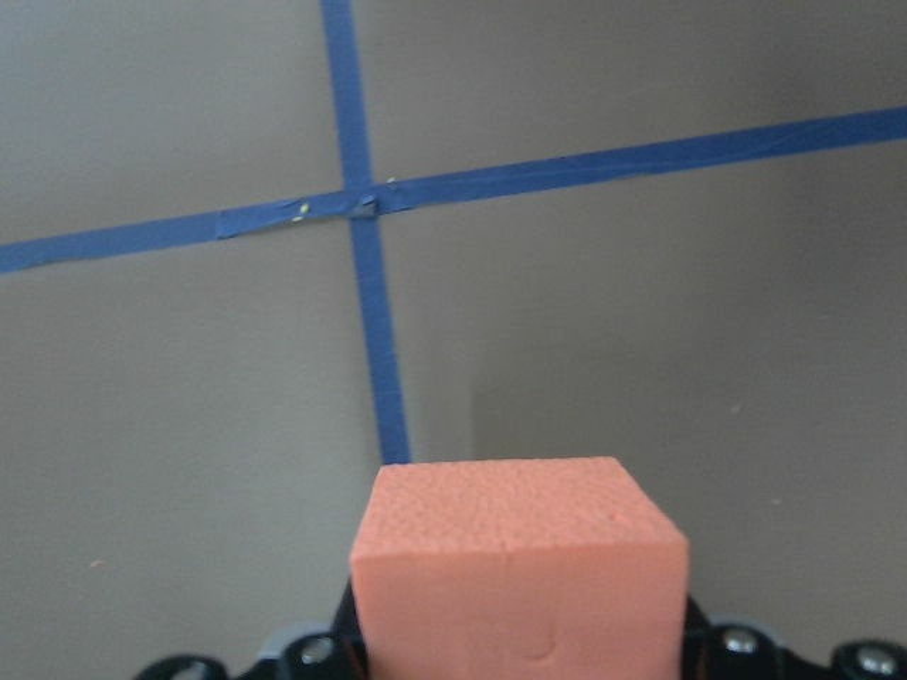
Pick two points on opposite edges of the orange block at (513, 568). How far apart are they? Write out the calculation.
Actual size ≈ 5.9 cm
Edges: (352, 568), (686, 568)
Apparent size = 686 - 352 = 334 px
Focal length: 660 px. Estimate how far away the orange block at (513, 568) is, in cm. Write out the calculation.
Distance from the camera = focal length * actual size / apparent size = 660 * 5.9 / 334 = 11.7 cm
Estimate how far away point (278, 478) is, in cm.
22.6
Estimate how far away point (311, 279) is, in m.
0.22
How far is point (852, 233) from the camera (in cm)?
20.8
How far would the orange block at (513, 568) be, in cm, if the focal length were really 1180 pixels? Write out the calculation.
Distance from the camera = focal length * actual size / apparent size = 1180 * 5.9 / 334 = 20.8 cm
